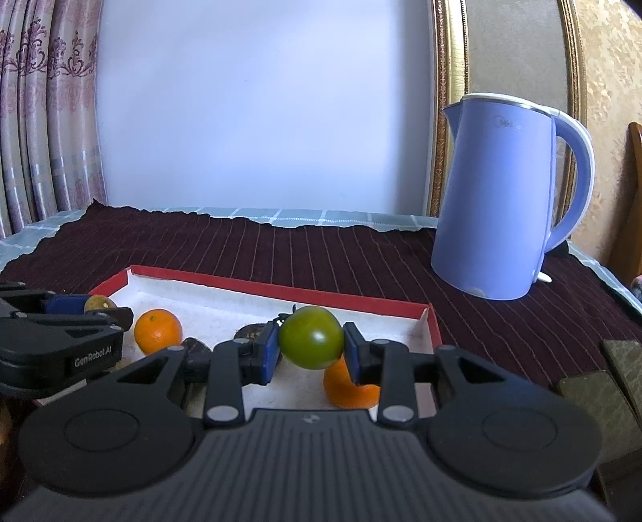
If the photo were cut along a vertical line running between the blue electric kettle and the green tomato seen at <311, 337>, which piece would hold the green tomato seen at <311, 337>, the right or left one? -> left
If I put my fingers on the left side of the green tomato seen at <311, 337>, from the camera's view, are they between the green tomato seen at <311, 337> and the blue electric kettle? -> no
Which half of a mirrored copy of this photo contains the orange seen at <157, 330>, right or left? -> right
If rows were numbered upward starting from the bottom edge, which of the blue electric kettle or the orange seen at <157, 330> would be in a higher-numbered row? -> the blue electric kettle
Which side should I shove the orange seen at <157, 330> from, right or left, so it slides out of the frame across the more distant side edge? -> left
